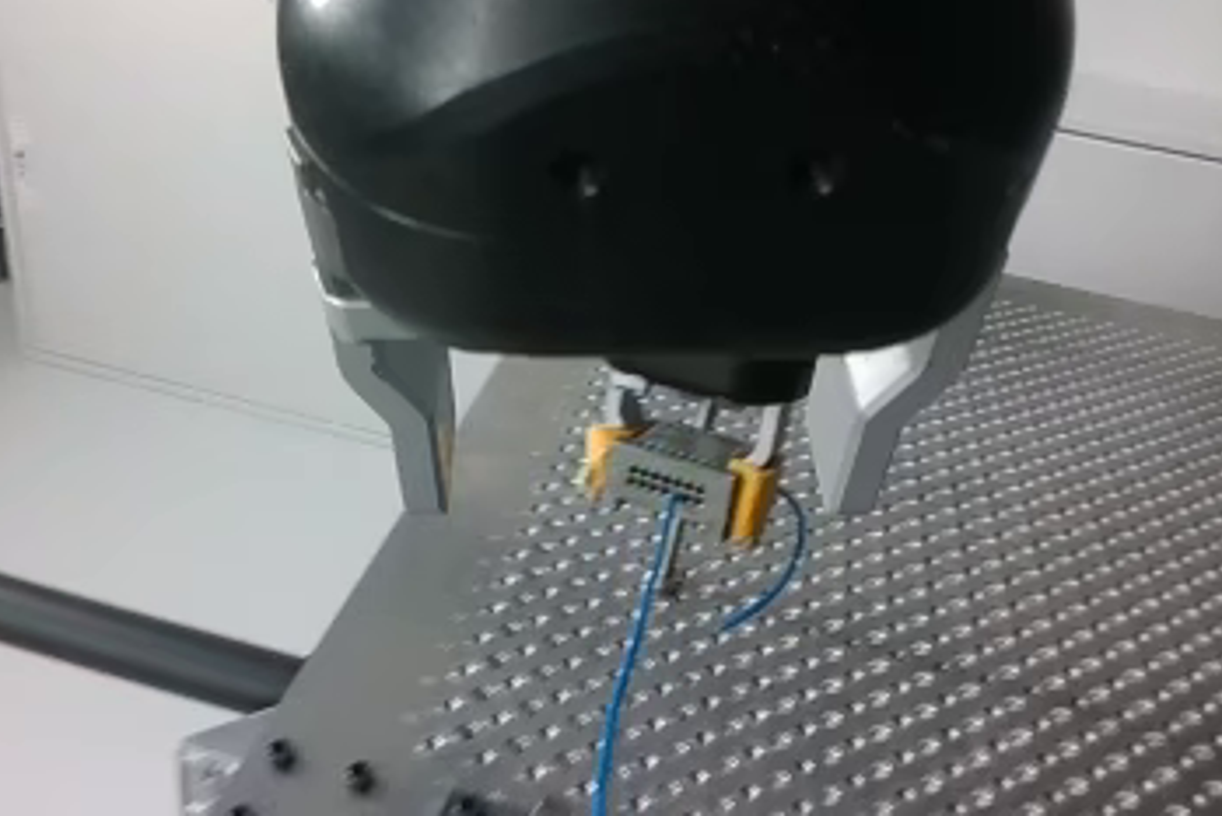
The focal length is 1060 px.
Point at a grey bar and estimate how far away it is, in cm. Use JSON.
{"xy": [218, 670], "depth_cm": 46.4}
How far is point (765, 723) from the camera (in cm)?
44.0
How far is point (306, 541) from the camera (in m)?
1.56
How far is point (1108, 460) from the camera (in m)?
0.66
